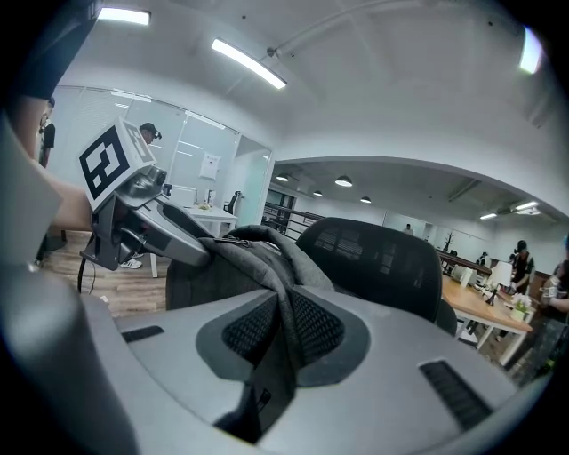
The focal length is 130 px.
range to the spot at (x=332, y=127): 7.5 feet
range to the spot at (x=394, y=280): 0.7 feet
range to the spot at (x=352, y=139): 6.6 feet
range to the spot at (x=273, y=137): 10.1 feet
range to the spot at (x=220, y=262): 0.5 feet
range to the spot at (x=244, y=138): 8.8 feet
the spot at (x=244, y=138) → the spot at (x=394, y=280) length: 11.3 feet
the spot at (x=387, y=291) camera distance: 0.7 feet
